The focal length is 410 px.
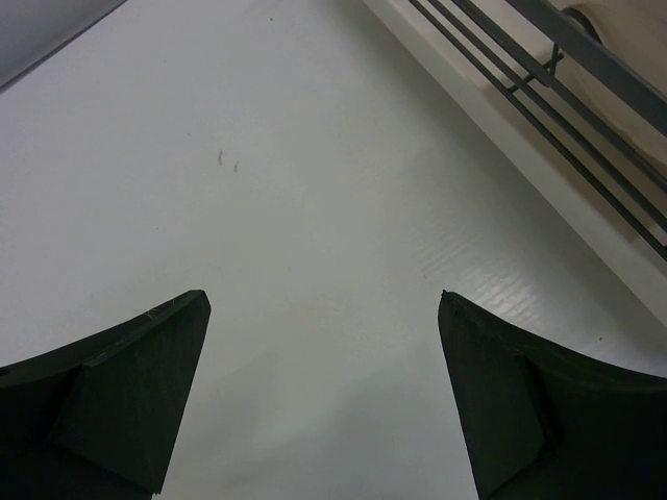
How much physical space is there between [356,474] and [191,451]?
0.357 feet

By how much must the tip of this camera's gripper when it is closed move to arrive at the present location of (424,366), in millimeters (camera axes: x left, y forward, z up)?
(-59, 93, -50)

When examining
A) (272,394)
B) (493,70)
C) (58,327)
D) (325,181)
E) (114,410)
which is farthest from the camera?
(58,327)

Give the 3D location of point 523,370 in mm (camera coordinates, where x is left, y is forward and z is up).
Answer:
(-37, 82, -24)

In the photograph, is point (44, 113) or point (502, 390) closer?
point (502, 390)

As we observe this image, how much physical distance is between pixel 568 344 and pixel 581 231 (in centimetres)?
6.3

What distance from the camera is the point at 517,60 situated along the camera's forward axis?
20.3cm

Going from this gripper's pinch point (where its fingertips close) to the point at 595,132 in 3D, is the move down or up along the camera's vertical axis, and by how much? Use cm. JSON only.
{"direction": "up", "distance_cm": 7.2}

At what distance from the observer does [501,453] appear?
0.093 metres

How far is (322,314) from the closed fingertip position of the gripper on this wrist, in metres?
0.118

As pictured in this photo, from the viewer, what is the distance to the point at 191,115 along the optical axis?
33.3 cm

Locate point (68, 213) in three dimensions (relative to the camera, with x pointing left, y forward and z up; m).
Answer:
(0.224, 0.337, 0.031)

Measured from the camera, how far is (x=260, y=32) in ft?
1.113

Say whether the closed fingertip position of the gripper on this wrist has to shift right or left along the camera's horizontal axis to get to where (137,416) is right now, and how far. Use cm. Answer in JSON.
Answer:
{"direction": "left", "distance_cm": 4.2}

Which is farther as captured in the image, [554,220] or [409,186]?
[409,186]

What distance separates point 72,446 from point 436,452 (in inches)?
7.94

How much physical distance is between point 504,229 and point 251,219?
0.171m

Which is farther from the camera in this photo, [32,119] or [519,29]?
[32,119]

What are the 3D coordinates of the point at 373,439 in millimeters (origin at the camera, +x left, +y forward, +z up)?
(-21, 238, -111)

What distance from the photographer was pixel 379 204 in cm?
27.5

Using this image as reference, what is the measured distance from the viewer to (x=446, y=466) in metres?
0.226

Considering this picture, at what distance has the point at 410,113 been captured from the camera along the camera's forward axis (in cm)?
28.7

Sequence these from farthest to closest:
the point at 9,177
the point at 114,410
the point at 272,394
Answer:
the point at 9,177
the point at 272,394
the point at 114,410

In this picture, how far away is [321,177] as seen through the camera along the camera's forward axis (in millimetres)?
290

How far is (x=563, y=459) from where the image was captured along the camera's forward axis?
6.8 cm

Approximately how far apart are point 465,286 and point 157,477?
0.191 metres
